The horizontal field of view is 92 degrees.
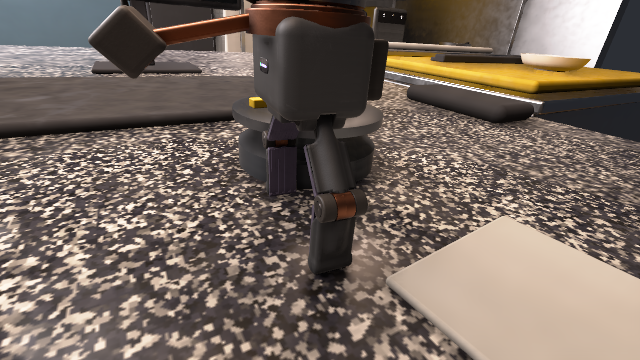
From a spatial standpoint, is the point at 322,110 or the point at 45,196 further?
the point at 45,196

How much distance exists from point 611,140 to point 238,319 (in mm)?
651

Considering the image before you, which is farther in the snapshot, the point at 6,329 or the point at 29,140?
the point at 29,140

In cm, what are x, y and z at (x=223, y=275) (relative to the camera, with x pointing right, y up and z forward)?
(-5.6, -5.6, 18.2)

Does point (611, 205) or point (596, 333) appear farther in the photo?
point (611, 205)

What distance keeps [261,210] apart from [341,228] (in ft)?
0.324

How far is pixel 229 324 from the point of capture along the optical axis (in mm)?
152

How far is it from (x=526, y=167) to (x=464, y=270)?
10.05 inches

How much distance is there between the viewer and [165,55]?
127.1 cm

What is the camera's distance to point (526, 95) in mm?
919

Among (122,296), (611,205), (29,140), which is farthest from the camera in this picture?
(29,140)

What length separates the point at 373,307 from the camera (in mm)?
168

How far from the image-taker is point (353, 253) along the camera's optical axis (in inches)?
8.17

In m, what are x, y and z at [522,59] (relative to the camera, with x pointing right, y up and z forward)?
(0.912, 0.543, 1.402)

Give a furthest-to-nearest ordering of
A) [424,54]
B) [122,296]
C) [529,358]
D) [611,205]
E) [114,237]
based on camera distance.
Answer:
[424,54]
[611,205]
[114,237]
[122,296]
[529,358]

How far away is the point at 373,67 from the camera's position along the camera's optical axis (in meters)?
0.187

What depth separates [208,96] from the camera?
1.754 ft

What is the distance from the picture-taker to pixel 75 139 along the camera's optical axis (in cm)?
36.1

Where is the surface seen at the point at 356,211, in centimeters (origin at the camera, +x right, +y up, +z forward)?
(1.9, -1.7, 16.4)

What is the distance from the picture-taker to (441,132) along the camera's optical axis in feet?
1.614

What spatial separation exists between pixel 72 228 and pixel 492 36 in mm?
3649

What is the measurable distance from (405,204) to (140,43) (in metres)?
0.221

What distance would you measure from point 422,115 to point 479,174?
27.2cm
